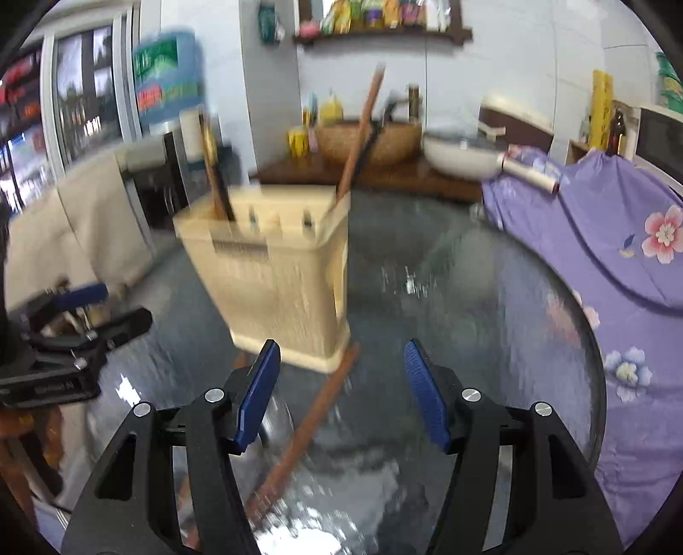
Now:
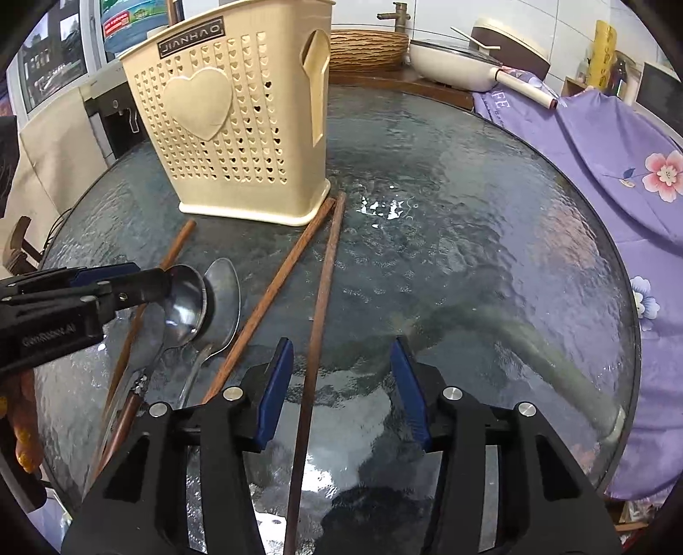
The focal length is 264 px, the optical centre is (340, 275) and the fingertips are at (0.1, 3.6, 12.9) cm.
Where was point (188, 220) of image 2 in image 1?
[239, 354]
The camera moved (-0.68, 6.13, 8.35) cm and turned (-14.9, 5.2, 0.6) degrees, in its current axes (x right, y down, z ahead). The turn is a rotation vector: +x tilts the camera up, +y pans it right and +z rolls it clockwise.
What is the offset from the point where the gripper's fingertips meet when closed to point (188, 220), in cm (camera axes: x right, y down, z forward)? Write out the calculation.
Match in image 1: (239, 354)
Lens distortion: too large to triangulate
Depth ~ 19.3 cm
Right of the camera ~ -12.9 cm
Down from the camera ~ -4.6 cm
Offset = (right, down, depth) - fingertips = (-12.9, -4.6, 19.3) - (0.1, 3.6, 12.9) = (-13.0, -8.2, 6.4) cm
Is that point where the fingertips would close? no
